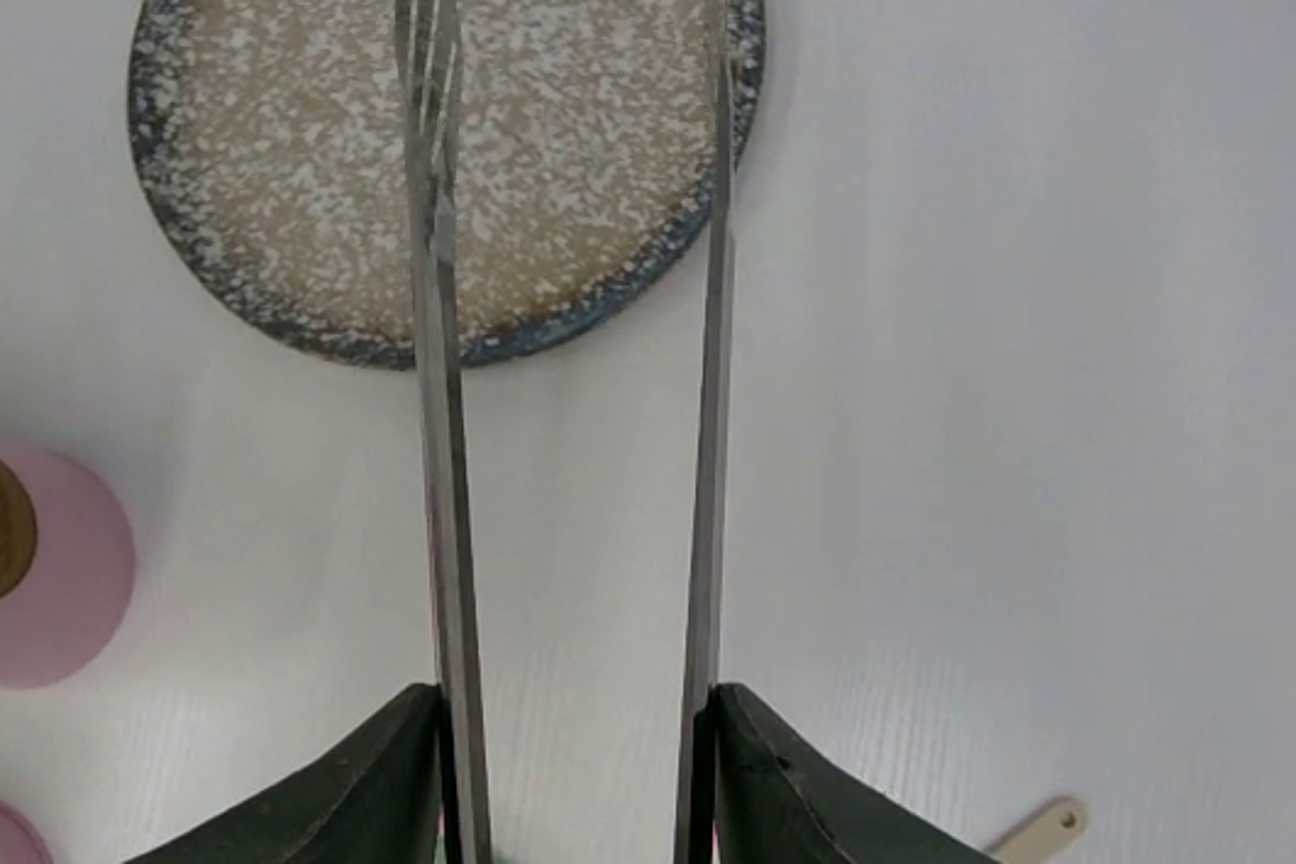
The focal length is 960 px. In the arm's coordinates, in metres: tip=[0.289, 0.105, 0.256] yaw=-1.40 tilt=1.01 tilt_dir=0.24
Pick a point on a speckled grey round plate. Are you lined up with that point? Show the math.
Speckled grey round plate: at (262, 79)
Going straight down, the gripper lands at: (642, 700)
Gap right in the image ≈ -0.169 m
Gap up in the image ≈ 0.273 m
Image right, in the arm's axes = (cos(yaw), sin(yaw)) = (cos(-1.40), sin(-1.40)) = (0.170, -0.985)
Image up, in the arm's axes = (-sin(yaw), cos(yaw)) = (0.985, 0.170)
Move = gap right × image right + gap up × image up = -0.169 × (0.170, -0.985) + 0.273 × (0.985, 0.170) = (0.240, 0.213) m
New position = tip + move = (0.289, 0.105) + (0.240, 0.213) = (0.529, 0.318) m
Distance to move = √(0.240² + 0.213²) = 0.321 m
Lined up (within 0.02 m)? 0.321 ≥ 0.02, so no
